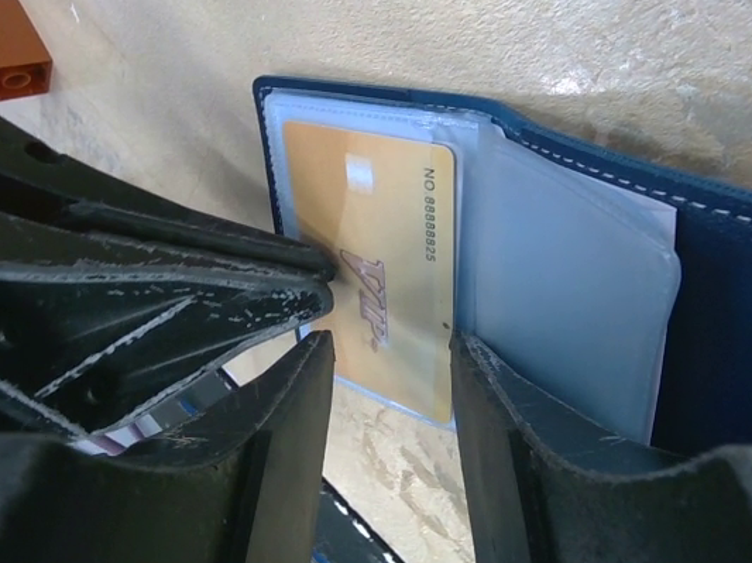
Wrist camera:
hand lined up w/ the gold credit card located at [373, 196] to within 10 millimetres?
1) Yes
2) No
2)
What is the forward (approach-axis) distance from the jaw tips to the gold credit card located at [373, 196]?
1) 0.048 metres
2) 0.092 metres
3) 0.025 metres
3)
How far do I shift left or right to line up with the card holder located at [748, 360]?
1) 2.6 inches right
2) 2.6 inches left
1)
